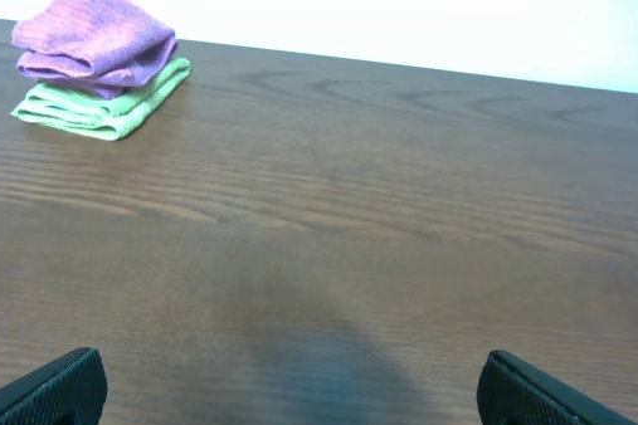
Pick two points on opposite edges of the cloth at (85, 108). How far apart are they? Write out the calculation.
True size ≈ 14.1 cm
Edge pixels: (23, 120), (169, 94)
Size in the image = sqrt((169 - 23)^2 + (120 - 94)^2) = 148 px
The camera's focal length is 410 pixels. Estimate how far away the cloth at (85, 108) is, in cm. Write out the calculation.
Distance = focal length * true size / size in the image = 410 * 14.1 / 148 = 39.1 cm
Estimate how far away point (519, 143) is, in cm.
46.1
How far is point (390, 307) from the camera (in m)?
0.281
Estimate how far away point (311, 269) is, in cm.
29.7
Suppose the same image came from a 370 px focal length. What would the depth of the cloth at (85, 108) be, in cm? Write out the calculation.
Distance = focal length * true size / size in the image = 370 * 14.1 / 148 = 35.2 cm
